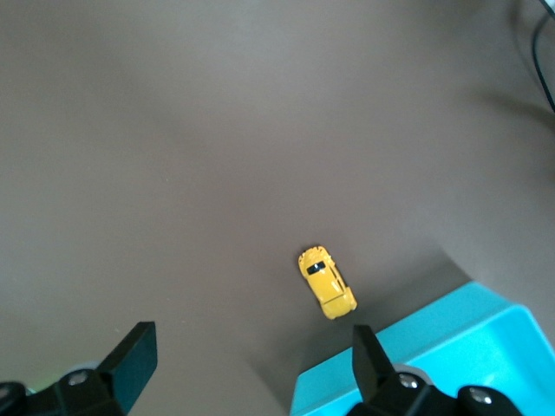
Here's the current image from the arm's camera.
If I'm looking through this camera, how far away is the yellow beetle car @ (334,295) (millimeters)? 454mm
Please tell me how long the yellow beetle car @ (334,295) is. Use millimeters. 103mm
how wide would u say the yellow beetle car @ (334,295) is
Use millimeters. 41mm
